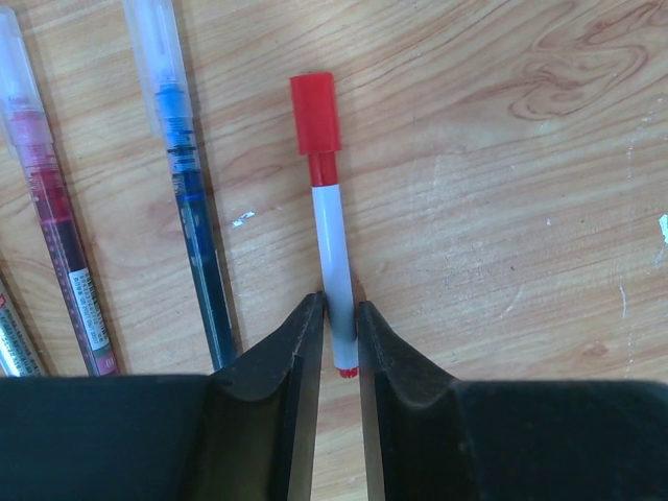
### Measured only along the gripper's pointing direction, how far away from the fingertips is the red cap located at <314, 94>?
33 mm ahead.

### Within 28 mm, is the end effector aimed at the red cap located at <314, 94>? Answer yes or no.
No.

